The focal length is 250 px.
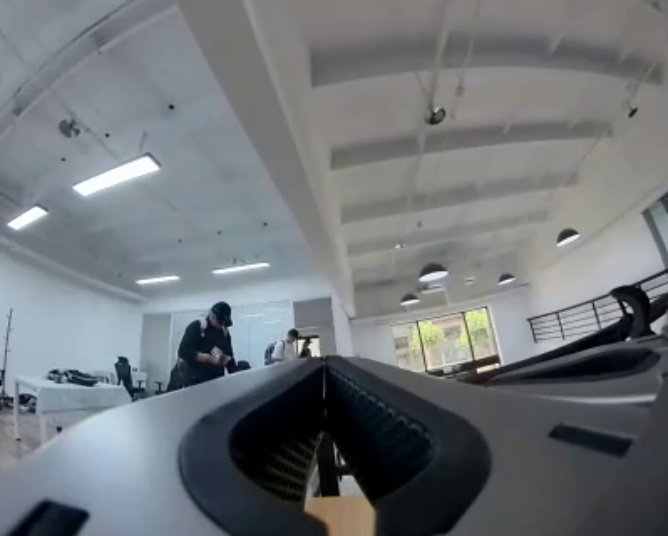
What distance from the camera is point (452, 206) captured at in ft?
15.861

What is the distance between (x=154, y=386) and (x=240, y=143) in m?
6.131

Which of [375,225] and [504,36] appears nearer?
[504,36]

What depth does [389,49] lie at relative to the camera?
1949mm

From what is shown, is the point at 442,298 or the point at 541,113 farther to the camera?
the point at 442,298

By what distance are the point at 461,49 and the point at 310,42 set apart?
161.1 cm

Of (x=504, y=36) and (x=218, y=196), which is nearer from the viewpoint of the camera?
(x=504, y=36)

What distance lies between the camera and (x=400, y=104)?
2740 millimetres

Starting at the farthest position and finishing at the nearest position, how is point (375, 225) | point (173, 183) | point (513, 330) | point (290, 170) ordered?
1. point (513, 330)
2. point (375, 225)
3. point (173, 183)
4. point (290, 170)

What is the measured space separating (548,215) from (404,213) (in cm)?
441.6

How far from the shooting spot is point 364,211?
4.929m

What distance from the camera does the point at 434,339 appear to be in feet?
24.008

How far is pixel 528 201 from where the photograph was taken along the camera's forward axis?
5.211 m

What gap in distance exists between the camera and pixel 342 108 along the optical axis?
2.700 meters

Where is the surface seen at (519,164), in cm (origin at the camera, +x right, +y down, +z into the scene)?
(367.0, -191.2, 408.2)

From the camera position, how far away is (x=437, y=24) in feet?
5.532

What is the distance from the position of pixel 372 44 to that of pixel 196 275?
6.279 metres

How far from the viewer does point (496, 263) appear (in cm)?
731.9

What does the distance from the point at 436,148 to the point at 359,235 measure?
281.3 centimetres

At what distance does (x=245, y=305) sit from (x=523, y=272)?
8.330 meters

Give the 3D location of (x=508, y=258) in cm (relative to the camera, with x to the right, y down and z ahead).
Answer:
(558.7, -17.5, 729.4)

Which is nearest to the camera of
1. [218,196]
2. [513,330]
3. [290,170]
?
[290,170]

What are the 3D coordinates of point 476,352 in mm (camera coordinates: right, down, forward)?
(4291, 2641, 7102)
